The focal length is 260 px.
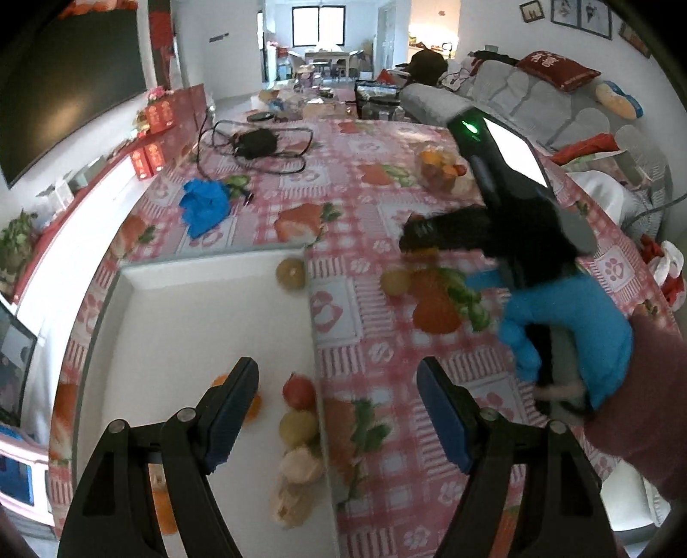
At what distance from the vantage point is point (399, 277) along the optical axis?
0.228 meters

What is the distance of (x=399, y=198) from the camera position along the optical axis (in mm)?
343

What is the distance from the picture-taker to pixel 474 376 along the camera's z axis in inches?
7.52

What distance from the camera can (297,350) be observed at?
0.204 metres

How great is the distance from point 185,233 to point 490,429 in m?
0.359

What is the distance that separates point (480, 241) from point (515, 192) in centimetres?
3.6

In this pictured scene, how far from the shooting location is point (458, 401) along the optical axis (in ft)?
0.254

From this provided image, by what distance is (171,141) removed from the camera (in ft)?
5.339

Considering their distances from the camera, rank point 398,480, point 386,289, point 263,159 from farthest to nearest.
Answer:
point 263,159 > point 386,289 > point 398,480

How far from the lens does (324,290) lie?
0.243 meters

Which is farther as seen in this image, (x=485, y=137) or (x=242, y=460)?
(x=242, y=460)

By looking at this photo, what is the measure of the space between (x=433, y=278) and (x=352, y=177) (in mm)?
214

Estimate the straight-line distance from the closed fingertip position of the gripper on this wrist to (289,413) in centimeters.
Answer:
5.9

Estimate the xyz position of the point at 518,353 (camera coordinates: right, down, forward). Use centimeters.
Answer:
(12.0, 4.0, 14.1)

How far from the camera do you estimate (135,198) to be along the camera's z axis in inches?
55.48

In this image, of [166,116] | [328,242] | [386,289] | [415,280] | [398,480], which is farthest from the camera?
[166,116]

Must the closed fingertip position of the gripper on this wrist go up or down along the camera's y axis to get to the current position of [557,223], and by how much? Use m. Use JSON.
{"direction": "up", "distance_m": 0.067}

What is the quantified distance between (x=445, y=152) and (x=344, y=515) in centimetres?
46.9

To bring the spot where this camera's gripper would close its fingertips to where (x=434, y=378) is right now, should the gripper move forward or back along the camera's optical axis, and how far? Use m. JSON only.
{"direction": "back", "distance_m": 0.038}

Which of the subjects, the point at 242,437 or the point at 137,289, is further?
the point at 137,289

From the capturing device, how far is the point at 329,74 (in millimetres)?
4047

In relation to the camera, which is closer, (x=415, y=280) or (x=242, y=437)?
(x=242, y=437)

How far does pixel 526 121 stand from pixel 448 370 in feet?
6.772

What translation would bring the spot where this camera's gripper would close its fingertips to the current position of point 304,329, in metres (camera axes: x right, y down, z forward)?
(-0.026, -0.004, 0.085)

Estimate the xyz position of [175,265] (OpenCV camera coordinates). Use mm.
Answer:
(-159, -27, 225)

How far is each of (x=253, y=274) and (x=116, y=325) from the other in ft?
0.526

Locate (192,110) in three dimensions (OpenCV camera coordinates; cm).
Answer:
(-142.8, -179.6, 185.5)
